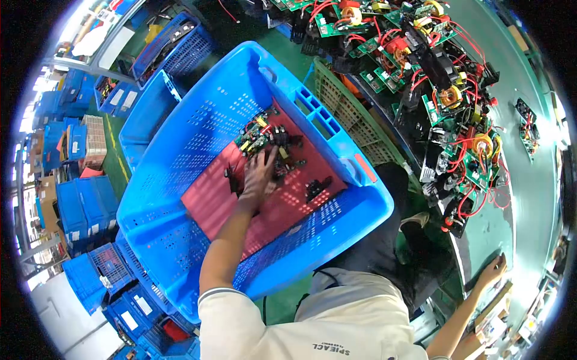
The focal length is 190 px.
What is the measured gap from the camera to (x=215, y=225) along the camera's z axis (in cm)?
63.6

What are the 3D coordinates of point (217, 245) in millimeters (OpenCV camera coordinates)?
(-154, 107, 340)

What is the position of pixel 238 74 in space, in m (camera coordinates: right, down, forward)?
(-0.109, -0.233, 0.300)

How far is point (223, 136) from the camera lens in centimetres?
49.4

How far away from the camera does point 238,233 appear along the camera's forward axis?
395mm

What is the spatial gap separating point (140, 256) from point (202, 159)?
0.357 meters

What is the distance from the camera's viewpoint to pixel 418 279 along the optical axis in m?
0.440

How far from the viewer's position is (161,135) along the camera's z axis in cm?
29.8

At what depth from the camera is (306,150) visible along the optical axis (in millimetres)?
522

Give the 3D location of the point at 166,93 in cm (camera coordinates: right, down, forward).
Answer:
(-66.3, -51.5, 68.8)

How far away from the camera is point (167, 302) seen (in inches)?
13.92

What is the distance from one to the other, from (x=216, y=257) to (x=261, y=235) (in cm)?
27.5

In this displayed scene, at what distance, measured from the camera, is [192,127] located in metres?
0.349

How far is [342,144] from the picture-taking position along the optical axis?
249 mm

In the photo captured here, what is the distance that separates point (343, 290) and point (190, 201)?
582 mm

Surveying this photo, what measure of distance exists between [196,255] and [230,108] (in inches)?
18.51
